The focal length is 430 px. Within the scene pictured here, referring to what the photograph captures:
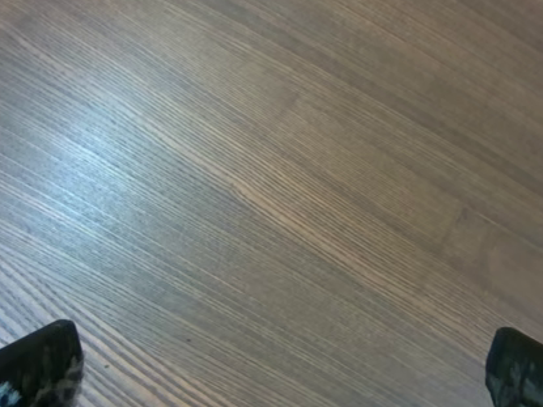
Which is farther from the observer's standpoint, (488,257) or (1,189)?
(488,257)

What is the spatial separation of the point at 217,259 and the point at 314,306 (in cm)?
7.8

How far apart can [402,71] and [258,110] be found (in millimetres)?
136

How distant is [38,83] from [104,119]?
2.21 inches

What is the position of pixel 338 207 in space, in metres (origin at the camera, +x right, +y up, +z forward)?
(0.052, -0.003, 0.331)

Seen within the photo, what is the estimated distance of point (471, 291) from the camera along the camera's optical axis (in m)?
0.33

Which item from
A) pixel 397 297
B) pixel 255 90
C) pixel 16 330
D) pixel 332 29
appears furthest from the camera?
pixel 332 29

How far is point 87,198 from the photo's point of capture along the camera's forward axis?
1.008 feet

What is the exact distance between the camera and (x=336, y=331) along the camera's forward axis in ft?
1.01

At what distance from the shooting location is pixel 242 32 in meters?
0.36

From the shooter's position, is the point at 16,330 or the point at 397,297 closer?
the point at 16,330

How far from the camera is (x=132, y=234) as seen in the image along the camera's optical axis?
30.5 cm

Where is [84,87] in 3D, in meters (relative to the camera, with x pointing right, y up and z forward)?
(-0.142, 0.089, 0.326)

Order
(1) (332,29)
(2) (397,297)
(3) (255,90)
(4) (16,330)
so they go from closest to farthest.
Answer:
(4) (16,330) < (2) (397,297) < (3) (255,90) < (1) (332,29)

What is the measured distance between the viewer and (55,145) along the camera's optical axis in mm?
313

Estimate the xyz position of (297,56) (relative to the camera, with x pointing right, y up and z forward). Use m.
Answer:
(0.022, 0.124, 0.357)

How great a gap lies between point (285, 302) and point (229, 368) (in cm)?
5.9

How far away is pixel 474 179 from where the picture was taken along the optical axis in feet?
1.16

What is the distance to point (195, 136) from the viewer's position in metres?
0.33

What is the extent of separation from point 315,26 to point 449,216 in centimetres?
19.9

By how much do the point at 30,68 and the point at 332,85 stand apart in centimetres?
23.6

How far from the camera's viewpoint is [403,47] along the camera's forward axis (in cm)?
37.5

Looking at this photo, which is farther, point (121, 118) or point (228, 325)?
point (121, 118)
